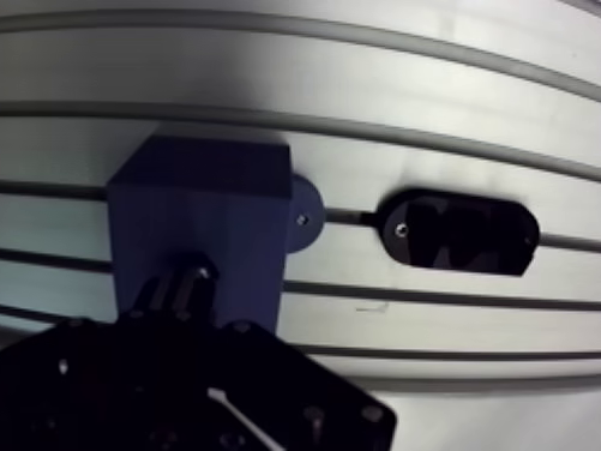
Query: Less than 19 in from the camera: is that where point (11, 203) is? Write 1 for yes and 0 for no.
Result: 1
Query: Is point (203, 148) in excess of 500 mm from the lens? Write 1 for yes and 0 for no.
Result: 0
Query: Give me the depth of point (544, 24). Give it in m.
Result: Around 0.209 m.
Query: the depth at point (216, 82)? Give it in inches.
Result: Roughly 8.7 in.
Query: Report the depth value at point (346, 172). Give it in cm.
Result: I'd say 24.5 cm.
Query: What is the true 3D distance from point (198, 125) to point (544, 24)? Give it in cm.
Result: Roughly 19.7 cm.
